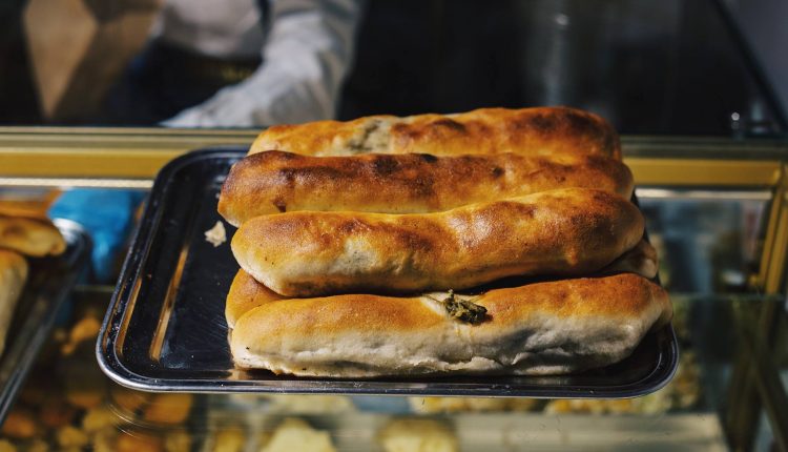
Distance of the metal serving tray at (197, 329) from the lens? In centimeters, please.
63.2 cm

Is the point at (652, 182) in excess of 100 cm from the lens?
no

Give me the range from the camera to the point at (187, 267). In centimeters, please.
67.0 cm

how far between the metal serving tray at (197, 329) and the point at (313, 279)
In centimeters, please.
7.3 cm

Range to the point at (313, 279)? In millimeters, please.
602 mm

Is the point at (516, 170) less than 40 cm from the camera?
no

